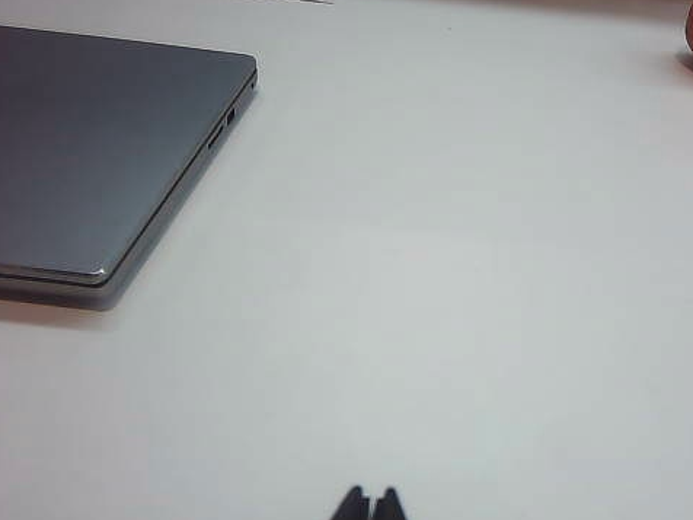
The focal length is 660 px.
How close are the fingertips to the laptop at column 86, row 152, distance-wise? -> Estimated at 299 millimeters.
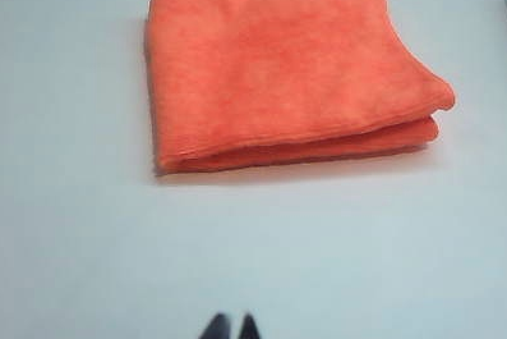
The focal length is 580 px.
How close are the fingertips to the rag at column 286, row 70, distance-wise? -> Estimated at 228 millimeters.
